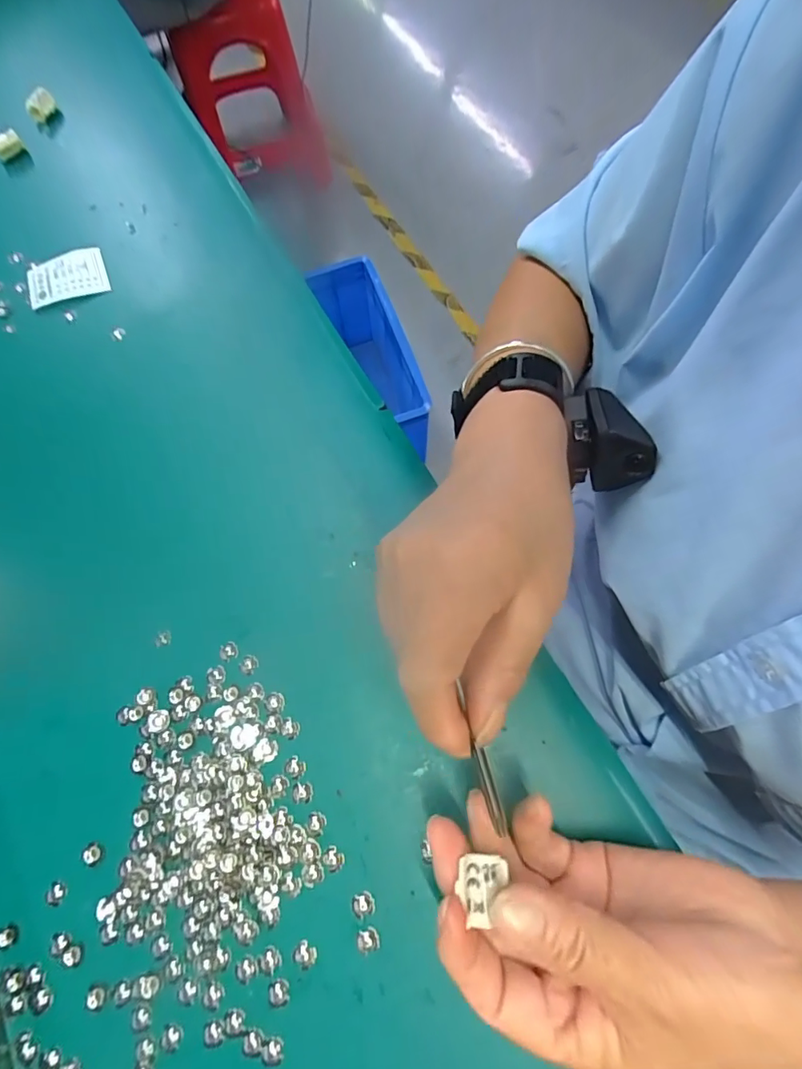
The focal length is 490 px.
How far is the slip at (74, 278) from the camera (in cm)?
35.0
